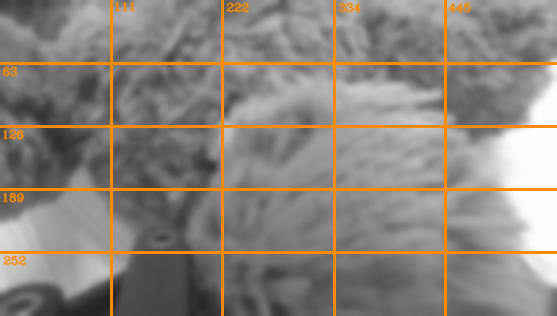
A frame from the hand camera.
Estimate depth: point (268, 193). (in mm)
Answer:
69
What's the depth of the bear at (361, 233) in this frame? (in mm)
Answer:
59
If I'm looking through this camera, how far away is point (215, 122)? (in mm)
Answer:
94
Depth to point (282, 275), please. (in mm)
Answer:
60
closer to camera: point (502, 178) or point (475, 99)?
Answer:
point (475, 99)
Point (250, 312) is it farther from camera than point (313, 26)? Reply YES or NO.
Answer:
NO.
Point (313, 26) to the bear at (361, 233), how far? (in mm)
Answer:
70
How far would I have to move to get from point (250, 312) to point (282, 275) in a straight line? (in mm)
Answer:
9
